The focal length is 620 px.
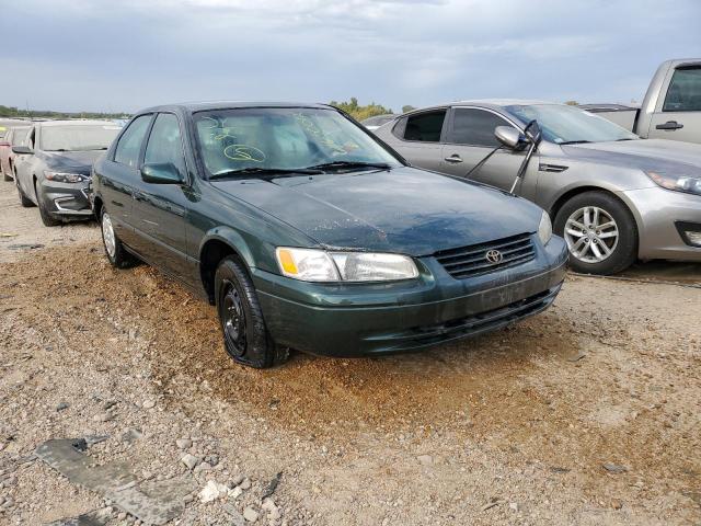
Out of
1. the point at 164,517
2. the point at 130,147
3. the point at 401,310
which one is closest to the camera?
the point at 164,517

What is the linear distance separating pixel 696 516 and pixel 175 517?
189 centimetres

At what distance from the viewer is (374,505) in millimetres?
2342

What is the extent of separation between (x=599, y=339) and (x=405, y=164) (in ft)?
5.78

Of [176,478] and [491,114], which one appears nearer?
[176,478]

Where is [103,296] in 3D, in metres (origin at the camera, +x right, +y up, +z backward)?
(-1.99, -0.27, -4.98)

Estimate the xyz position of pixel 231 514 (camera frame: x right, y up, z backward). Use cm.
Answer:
(-44, -94, -230)

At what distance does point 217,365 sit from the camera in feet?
11.8

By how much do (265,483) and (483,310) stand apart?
4.31 ft

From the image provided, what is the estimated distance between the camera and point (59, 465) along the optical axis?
104 inches

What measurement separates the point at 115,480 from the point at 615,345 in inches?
115

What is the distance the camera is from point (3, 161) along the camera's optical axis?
14.9 meters

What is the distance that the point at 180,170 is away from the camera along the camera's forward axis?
3.93m

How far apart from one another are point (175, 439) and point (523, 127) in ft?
14.5

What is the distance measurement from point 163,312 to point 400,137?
3.64 metres

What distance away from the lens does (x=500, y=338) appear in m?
3.89

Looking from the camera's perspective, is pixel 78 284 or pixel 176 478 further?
pixel 78 284

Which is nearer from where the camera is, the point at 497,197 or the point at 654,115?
the point at 497,197

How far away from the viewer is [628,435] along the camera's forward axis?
276 centimetres

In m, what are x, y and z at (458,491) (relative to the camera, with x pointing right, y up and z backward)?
(0.42, -0.89, -2.41)

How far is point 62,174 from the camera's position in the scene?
8.25 meters

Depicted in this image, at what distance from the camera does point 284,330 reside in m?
3.03

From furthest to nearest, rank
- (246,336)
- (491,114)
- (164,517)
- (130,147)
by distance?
(491,114), (130,147), (246,336), (164,517)
